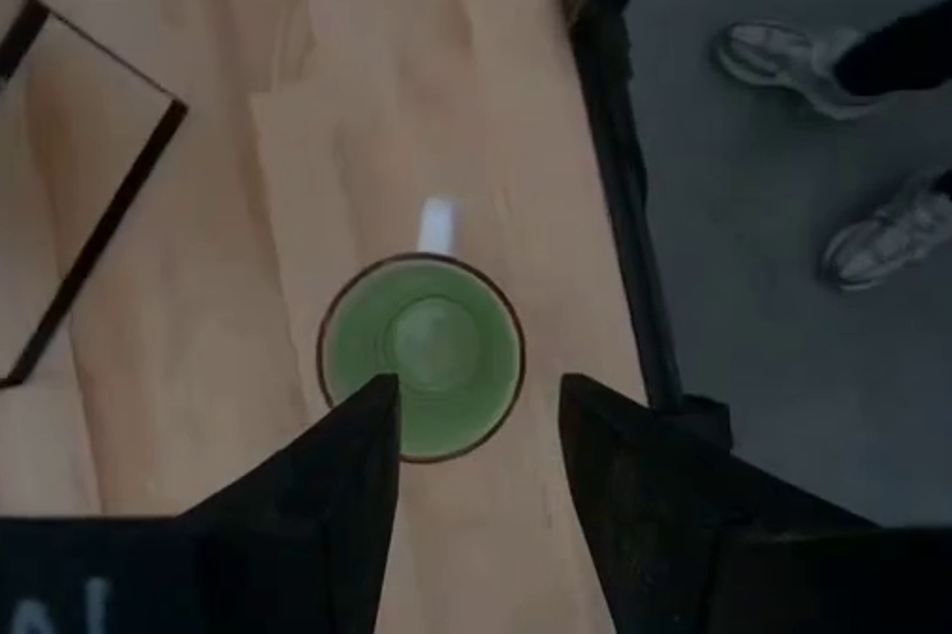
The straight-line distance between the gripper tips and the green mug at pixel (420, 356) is 16.8 cm.
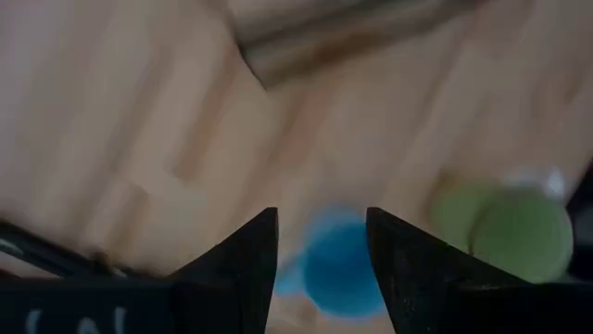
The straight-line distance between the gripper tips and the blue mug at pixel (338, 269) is 19.1 cm.
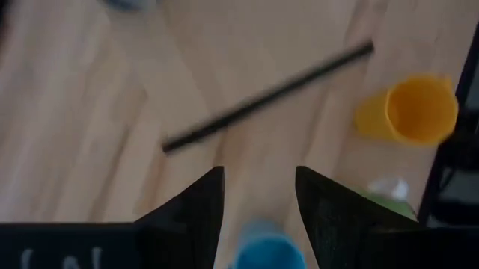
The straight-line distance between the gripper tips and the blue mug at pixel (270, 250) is 26.7 cm.
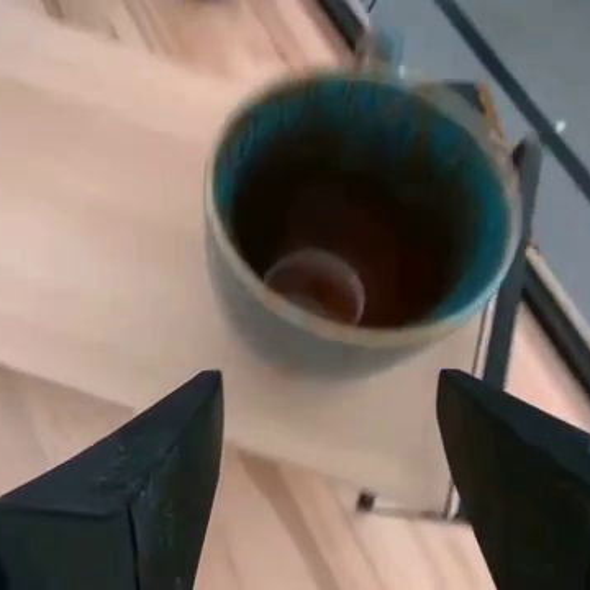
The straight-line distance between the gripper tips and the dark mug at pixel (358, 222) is 14.3 cm.
